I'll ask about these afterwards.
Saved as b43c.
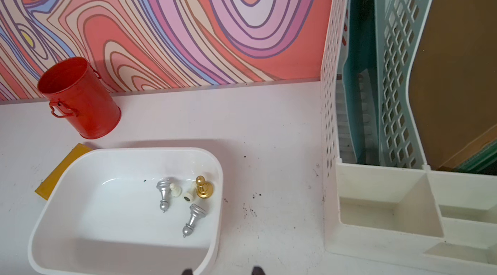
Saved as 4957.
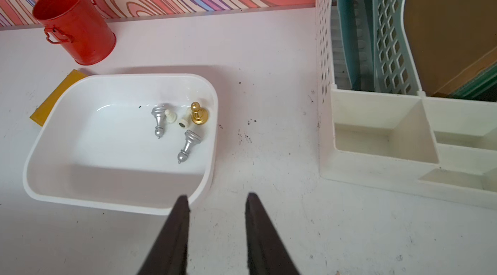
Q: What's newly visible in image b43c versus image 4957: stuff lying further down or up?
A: Up
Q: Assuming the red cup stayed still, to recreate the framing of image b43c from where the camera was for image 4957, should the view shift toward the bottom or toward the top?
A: Toward the top
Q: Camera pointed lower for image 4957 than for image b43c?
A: Yes
